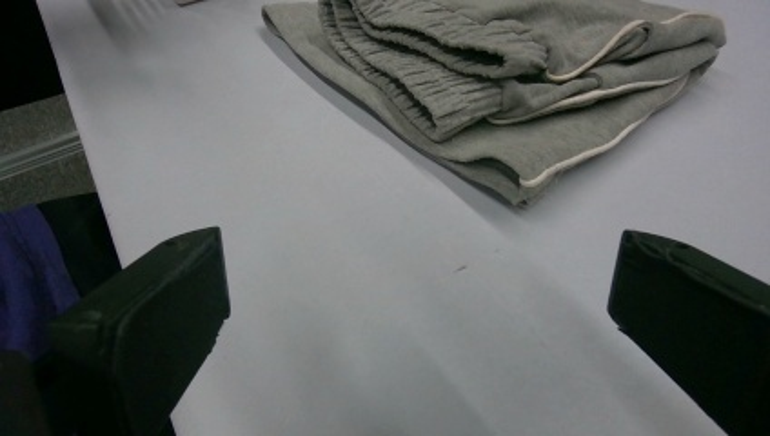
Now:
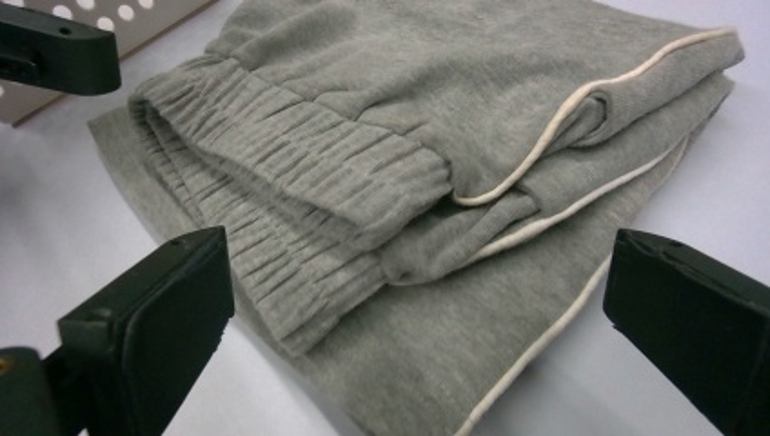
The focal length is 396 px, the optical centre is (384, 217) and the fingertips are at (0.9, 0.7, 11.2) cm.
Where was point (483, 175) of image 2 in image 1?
[566, 64]
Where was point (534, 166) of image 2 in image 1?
[598, 63]
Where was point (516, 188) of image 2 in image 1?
[584, 75]
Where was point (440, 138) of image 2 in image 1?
[546, 35]
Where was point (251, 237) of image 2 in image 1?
[415, 69]
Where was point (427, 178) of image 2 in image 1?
[537, 52]
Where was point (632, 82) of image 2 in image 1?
[664, 26]
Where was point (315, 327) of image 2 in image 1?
[458, 118]
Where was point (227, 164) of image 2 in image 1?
[397, 32]
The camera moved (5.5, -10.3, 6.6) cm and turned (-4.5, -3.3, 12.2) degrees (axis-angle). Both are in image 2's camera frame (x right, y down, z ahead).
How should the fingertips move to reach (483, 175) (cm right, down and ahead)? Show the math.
Same point in image 1: (566, 64)
Lens distortion: small
Corrected for the turn = (566, 64) rotated by (4.5, 3.3, -12.2) degrees = (559, -18)
Parallax in y = -18 - 175 = -193 px
Pixels from centre = -18 - 217 = -235 px
Depth = (focal length · move down - pixels from centre · move ahead) / parallax = (396 · (-10.3) - (-235) · 6.6) / (-193) = (-4078.8 - (-1551)) / (-193) = -2527.8 / (-193) = 13.1 cm
Right of the camera = (x - centre x) · depth / focal length = (483 - 384) · 13.1 / 396 = 3.3 cm
Down from the camera = (y - centre y) · depth / focal length = (175 - 217) · 13.1 / 396 = -1.4 cm
From the fingertips = (right, down, depth) - fingertips = (3.3, -1.4, 13.1) - (0.9, 0.7, 11.2) = (2.4, -2.1, 1.9) cm
Would closing now pinch that exact spot? no
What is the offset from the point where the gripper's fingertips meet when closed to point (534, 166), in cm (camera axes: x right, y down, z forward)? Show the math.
Same point in image 1: (598, 63)
Lens distortion: small
Corrected for the turn = (598, 63) rotated by (4.5, 3.3, -12.2) degrees = (594, -28)
Parallax in y = -28 - 166 = -194 px
Pixels from centre = -28 - 217 = -245 px
Depth = (focal length · move down - pixels from centre · move ahead) / parallax = (396 · (-10.3) - (-245) · 6.6) / (-194) = (-4078.8 - (-1617)) / (-194) = -2461.8 / (-194) = 12.7 cm
Right of the camera = (x - centre x) · depth / focal length = (534 - 384) · 12.7 / 396 = 4.8 cm
Down from the camera = (y - centre y) · depth / focal length = (166 - 217) · 12.7 / 396 = -1.6 cm
From the fingertips = (right, down, depth) - fingertips = (4.8, -1.6, 12.7) - (0.9, 0.7, 11.2) = (3.9, -2.3, 1.5) cm
Would closing now pinch that exact spot? no
